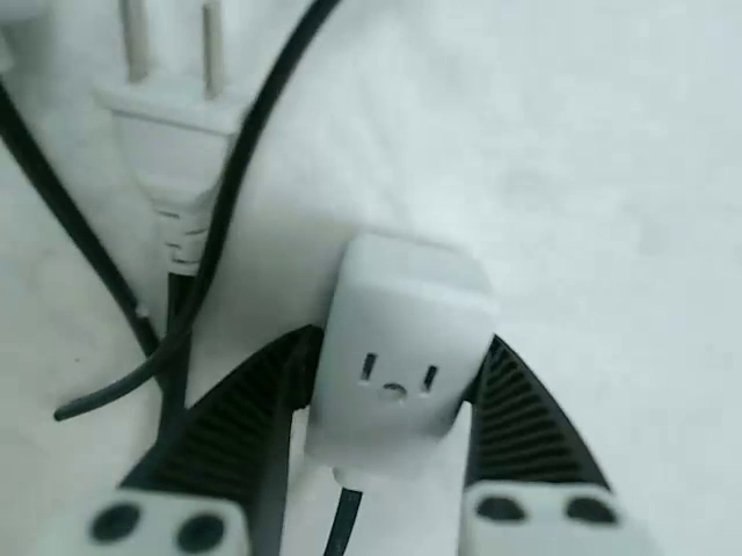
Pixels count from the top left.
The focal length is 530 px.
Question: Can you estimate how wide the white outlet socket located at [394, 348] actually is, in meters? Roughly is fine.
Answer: 0.03 m.

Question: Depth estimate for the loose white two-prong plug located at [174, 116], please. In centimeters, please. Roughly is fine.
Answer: 11 cm.

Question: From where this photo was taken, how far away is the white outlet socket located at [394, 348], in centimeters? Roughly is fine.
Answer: 11 cm.

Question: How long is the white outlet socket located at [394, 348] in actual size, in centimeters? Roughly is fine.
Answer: 6 cm.

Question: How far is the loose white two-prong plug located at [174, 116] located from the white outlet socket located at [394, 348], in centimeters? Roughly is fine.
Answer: 7 cm.

